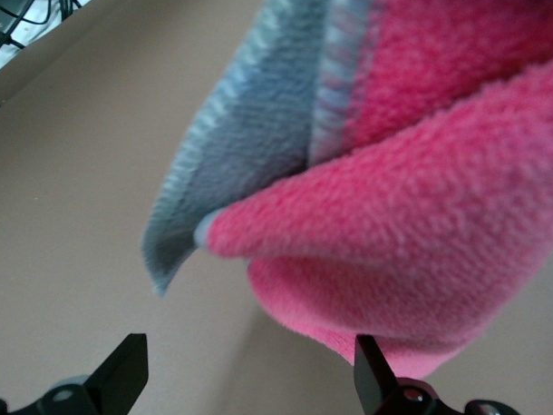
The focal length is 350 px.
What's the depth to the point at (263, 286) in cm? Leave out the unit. 15.9
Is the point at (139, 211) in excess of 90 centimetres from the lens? Nope
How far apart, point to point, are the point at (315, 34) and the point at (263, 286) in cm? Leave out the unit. 11.1
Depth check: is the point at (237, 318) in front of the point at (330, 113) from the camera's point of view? Nope
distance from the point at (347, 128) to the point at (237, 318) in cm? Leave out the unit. 33.3
